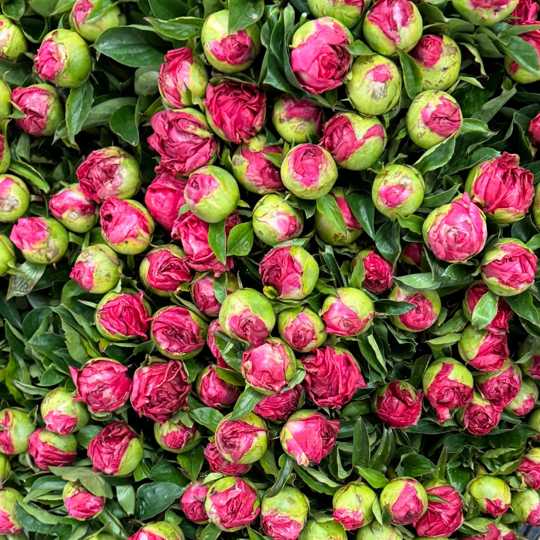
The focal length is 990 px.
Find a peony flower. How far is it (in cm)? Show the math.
Location: (320, 54)
Opposite edges: (316, 92), (324, 15)
Size in pixels = sqrt((324 - 316)**2 + (92 - 15)**2) = 77 px
Actual size ~ 5.1 cm
Depth = focal length * actual size / size in pixels = 990 * 5.1 / 77 = 65.6 cm
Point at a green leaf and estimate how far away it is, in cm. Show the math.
Location: (129, 46)
Opposite edges: (97, 39), (163, 55)
Size in pixels = sqrt((163 - 97)**2 + (55 - 39)**2) = 68 px
Actual size ~ 5.0 cm
Depth = focal length * actual size / size in pixels = 990 * 5.0 / 68 = 72.8 cm
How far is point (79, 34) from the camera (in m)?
0.729
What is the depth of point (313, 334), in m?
0.699
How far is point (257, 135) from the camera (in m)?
0.713
